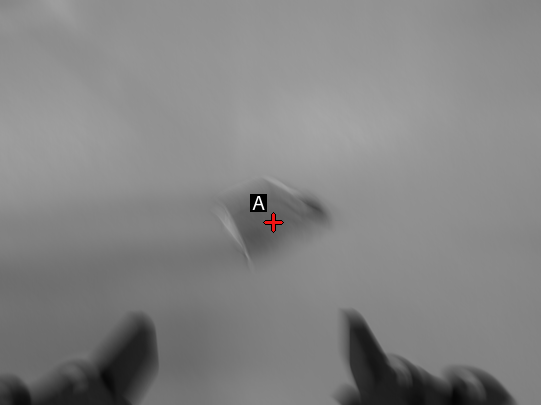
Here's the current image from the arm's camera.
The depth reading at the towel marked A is 605 mm.
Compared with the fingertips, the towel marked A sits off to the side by 16 mm to the right.
